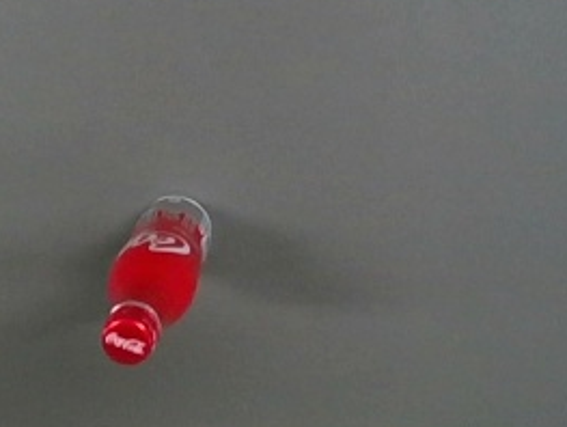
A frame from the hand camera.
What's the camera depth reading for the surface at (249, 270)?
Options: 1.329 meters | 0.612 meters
0.612 meters
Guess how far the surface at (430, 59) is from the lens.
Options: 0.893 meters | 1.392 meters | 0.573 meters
0.573 meters
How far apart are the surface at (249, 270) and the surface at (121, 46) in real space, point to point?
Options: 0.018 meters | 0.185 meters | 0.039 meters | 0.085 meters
0.185 meters
